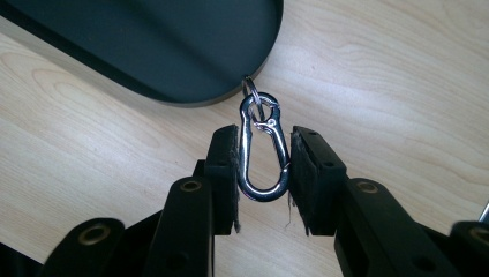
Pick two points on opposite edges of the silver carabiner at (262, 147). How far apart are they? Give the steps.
Physical span ≈ 1.8 cm
Opposite edges: (240, 147), (286, 147)
Apparent span = 286 - 240 = 46 px
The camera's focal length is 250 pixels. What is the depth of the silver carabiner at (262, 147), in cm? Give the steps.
Distance from the camera = focal length × physical span / apparent span = 250 × 1.8 / 46 = 9.8 cm
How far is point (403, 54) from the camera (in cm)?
21.9
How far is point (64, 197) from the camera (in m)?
0.210
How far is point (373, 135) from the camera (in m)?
0.218
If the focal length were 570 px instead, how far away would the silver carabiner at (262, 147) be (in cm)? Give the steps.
Distance from the camera = focal length × physical span / apparent span = 570 × 1.8 / 46 = 22.3 cm
